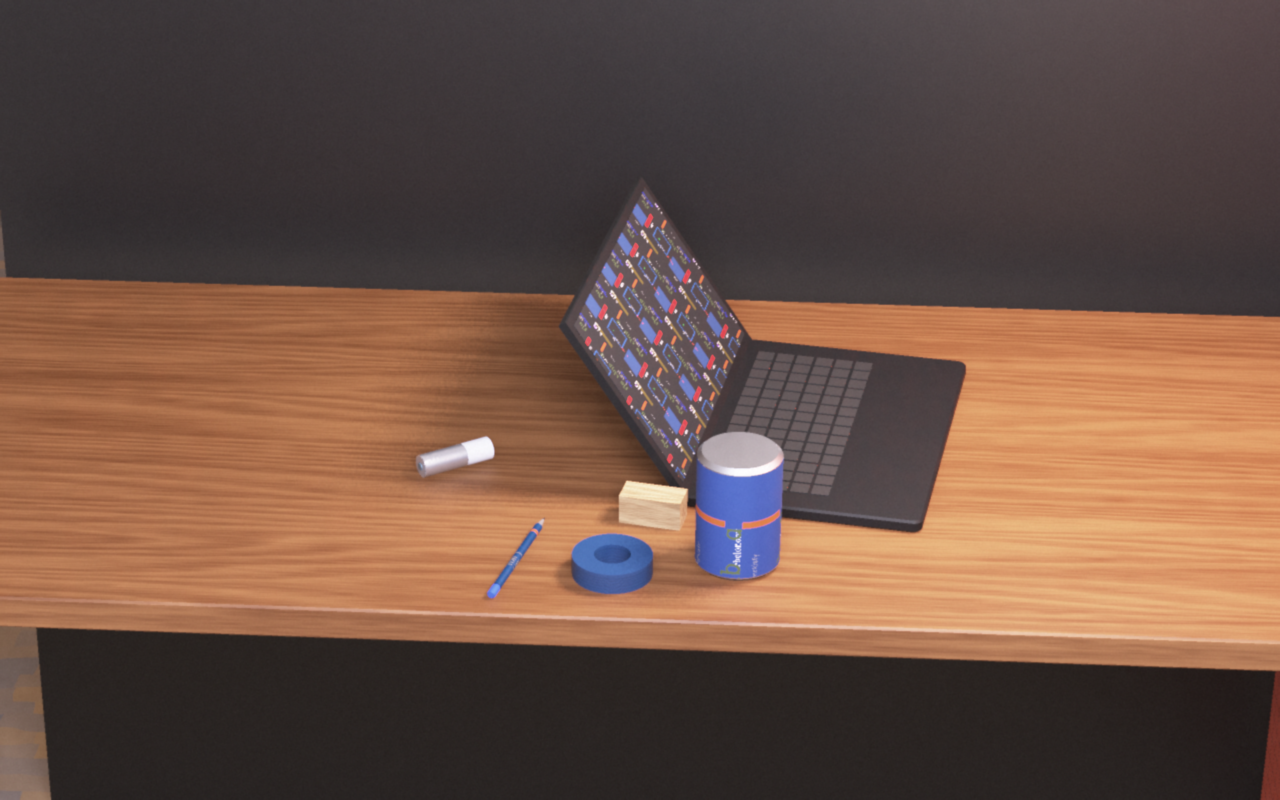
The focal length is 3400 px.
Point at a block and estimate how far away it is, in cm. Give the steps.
Location: (653, 505)
Edges: (619, 501), (686, 510)
Span in pixels = √((686 - 619)² + (510 - 501)²) = 68 px
Real span ≈ 6.0 cm
Distance from the camera = focal length × real span / span in pixels = 3400 × 6.0 / 68 = 300.0 cm
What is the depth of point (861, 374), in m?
3.237
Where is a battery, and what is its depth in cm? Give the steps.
Location: (454, 457)
Edges: (417, 467), (492, 446)
Span in pixels = √((492 - 417)² + (467 - 446)²) = 78 px
Real span ≈ 7.5 cm
Distance from the camera = focal length × real span / span in pixels = 3400 × 7.5 / 78 = 326.9 cm
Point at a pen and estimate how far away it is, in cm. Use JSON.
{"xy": [515, 559], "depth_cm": 293.8}
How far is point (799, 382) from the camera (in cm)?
322.3
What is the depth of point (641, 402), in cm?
303.3
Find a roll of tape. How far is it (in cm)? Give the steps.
Location: (612, 563)
Edges: (572, 564), (652, 564)
Span in pixels = 652 - 572 = 80 px
Real span ≈ 6.8 cm
Distance from the camera = focal length × real span / span in pixels = 3400 × 6.8 / 80 = 289.0 cm
